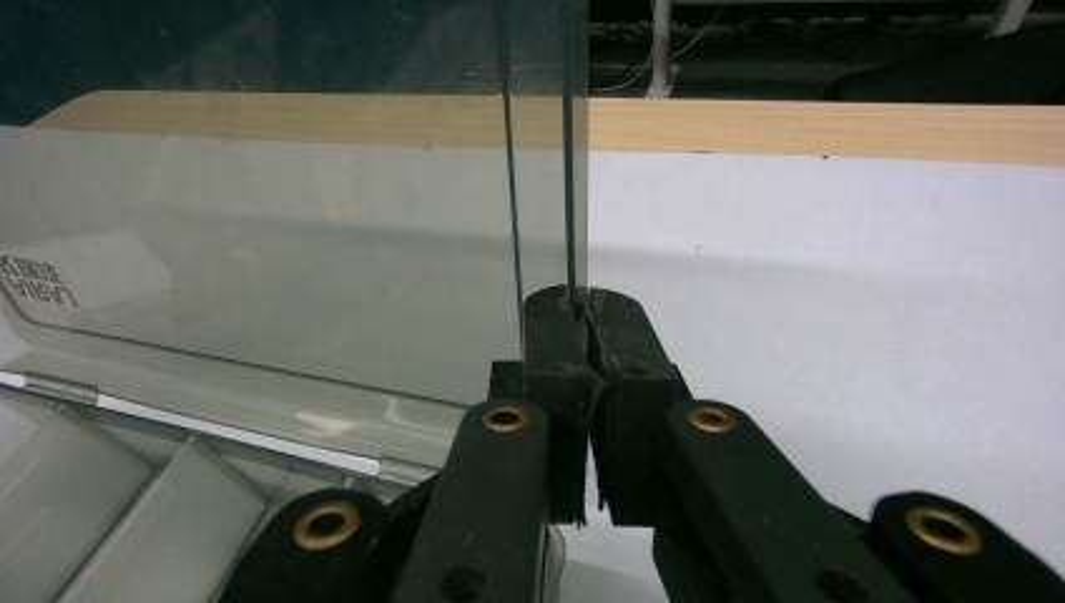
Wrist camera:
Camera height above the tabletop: 15.7 cm
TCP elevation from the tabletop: 6.7 cm
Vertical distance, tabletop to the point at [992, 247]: 0.0 cm
